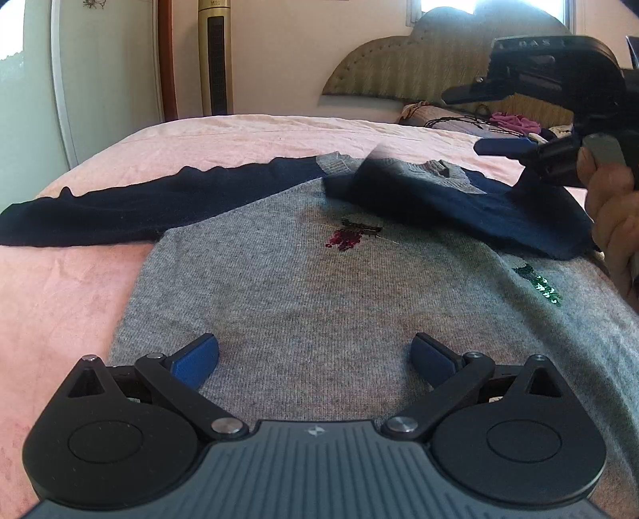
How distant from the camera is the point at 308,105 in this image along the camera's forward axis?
3.975ft

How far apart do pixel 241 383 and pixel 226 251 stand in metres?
0.10

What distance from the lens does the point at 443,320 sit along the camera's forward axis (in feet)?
0.51

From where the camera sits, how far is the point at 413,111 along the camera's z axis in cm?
107.2

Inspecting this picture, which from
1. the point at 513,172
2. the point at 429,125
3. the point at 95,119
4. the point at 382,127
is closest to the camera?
the point at 513,172

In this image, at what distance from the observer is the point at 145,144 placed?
43.6 cm

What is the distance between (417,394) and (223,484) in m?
0.10

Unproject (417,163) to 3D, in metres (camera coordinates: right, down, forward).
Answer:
(0.141, -0.139, 0.373)

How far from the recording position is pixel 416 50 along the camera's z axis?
1010 mm

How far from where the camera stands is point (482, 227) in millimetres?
211

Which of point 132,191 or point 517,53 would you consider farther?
point 132,191

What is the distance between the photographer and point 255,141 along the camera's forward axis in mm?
420

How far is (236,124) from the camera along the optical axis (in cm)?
51.6

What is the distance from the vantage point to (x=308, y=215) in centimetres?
24.1

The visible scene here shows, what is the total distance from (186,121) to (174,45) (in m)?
0.90

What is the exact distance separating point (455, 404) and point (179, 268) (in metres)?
0.17

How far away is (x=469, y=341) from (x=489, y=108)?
1504 millimetres

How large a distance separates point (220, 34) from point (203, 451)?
1.24m

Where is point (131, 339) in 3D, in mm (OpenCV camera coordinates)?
(-94, 38, 129)

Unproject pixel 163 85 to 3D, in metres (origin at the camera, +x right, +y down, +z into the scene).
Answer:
(-0.707, -0.845, 1.079)

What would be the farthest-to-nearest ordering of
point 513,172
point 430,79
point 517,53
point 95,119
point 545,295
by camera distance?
1. point 430,79
2. point 95,119
3. point 513,172
4. point 545,295
5. point 517,53

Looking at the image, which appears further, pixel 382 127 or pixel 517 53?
pixel 382 127

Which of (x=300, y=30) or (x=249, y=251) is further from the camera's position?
(x=300, y=30)
